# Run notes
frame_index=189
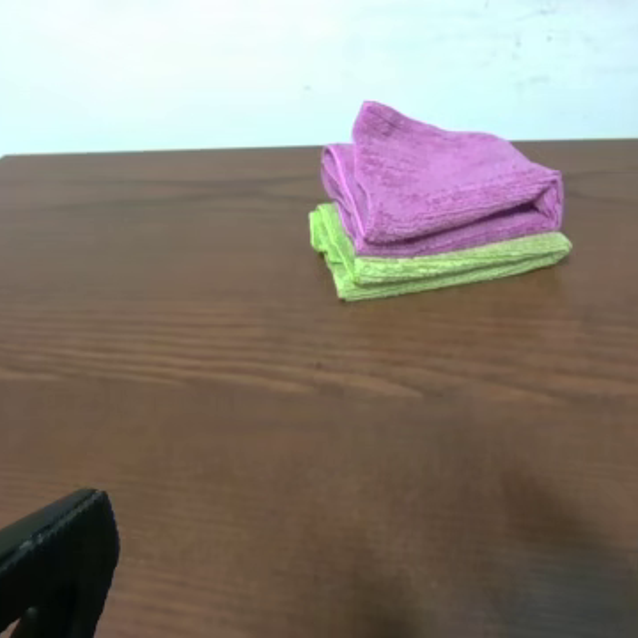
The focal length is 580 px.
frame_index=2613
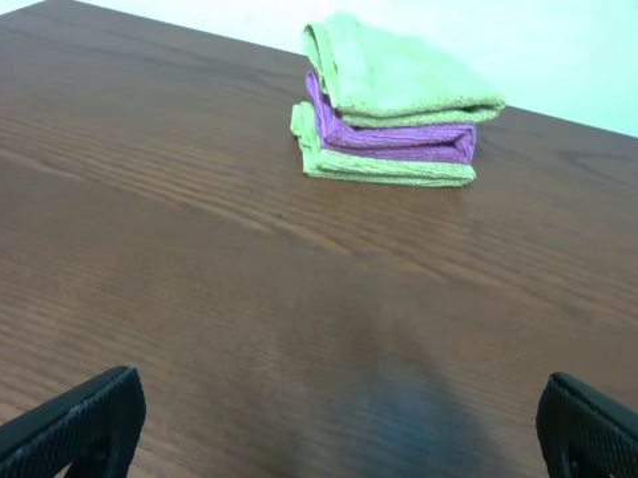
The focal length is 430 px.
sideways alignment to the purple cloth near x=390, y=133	Right 4.4 centimetres
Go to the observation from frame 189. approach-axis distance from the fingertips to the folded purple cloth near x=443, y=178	31.0 centimetres
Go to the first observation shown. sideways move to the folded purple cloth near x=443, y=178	Right 4.5 centimetres
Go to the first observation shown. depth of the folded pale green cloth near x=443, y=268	37.7 centimetres
